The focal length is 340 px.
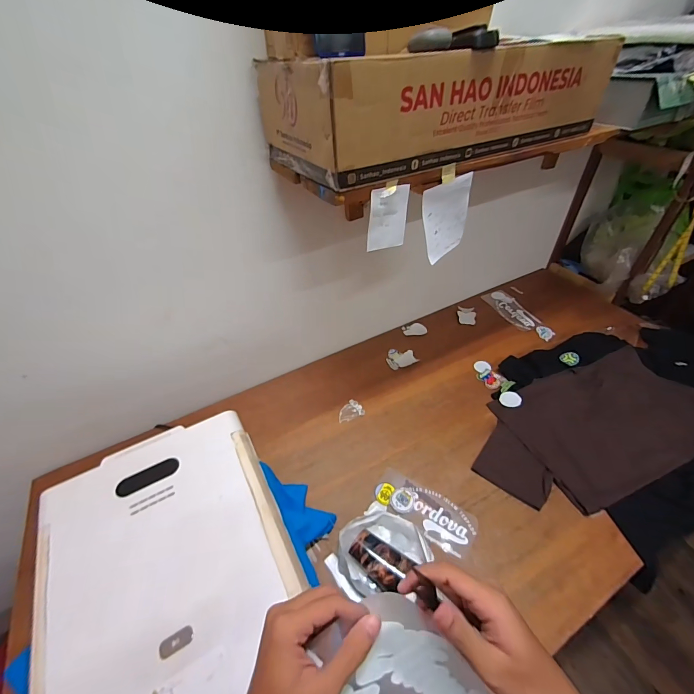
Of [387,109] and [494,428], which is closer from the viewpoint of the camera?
[387,109]

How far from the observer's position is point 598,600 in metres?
0.690

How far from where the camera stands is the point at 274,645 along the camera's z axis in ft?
0.851

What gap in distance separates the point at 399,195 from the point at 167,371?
87.0 centimetres

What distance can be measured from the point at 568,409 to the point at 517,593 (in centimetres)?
48.8

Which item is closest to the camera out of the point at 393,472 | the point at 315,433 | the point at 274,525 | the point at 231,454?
the point at 274,525

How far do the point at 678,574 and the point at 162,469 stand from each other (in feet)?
6.372

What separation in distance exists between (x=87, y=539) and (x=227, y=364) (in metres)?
0.598

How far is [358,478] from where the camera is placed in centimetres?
85.7

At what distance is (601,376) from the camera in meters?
1.019

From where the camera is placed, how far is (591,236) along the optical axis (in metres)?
1.411

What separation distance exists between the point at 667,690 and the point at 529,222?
1717mm

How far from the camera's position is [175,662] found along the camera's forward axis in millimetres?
509

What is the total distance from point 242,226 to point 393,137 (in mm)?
613

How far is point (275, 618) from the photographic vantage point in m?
0.275

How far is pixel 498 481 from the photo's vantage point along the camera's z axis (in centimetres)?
88.0

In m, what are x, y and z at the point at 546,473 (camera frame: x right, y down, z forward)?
(0.506, 0.320, 0.862)

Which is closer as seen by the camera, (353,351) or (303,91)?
(303,91)

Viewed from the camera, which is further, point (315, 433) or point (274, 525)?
point (315, 433)

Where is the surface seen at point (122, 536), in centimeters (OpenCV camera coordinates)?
(-41.4, 34.9, 62.6)

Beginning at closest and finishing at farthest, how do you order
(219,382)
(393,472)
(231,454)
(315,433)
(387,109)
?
(387,109) < (231,454) < (393,472) < (315,433) < (219,382)

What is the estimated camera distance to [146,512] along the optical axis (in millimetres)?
656

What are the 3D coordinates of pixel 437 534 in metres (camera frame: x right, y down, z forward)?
(0.207, 0.428, 0.775)
